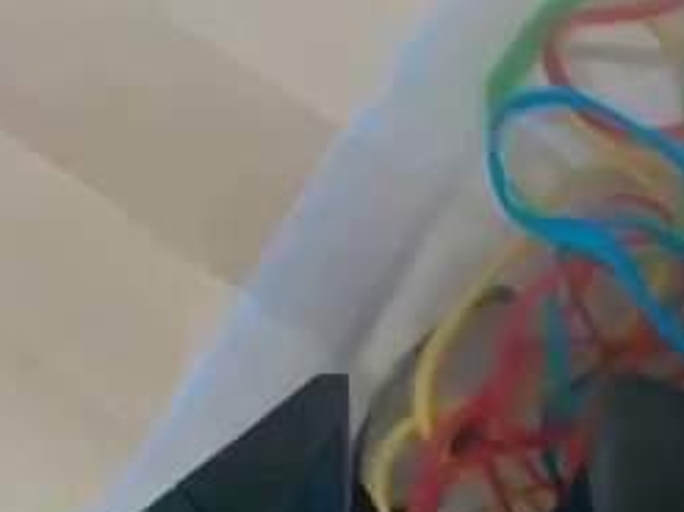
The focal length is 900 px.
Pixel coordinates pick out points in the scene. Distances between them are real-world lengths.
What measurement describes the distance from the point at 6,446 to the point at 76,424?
2.3cm

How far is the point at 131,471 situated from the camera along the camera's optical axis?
234 mm

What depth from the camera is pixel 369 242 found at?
21.0 cm

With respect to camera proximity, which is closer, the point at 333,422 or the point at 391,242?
the point at 333,422

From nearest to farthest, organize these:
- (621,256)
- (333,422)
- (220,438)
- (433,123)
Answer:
(333,422) → (621,256) → (433,123) → (220,438)

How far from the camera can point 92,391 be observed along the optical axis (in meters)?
0.236

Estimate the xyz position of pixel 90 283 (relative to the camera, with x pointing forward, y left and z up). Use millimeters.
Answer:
(234, 64, -7)

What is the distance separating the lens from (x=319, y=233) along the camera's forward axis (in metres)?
0.214

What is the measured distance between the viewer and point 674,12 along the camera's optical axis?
18.6 centimetres

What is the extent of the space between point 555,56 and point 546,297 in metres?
0.056

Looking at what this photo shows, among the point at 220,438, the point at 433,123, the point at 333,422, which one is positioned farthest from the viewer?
the point at 220,438

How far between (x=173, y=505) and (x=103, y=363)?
0.171 metres

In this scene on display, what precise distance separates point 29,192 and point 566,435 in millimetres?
149

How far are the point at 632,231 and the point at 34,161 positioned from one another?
0.150 m

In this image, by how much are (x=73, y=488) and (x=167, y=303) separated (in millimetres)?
57

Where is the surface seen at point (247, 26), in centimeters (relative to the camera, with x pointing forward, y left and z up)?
(21.6, 2.2, 5.4)

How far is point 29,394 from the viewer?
0.242 m

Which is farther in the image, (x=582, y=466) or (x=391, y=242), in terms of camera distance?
(x=391, y=242)

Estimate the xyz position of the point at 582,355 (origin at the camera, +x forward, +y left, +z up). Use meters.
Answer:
(0.172, -0.047, -0.019)

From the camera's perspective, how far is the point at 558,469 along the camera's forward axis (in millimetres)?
172

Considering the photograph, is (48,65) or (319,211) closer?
(319,211)

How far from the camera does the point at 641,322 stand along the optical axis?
172mm

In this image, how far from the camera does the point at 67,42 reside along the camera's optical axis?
232 mm
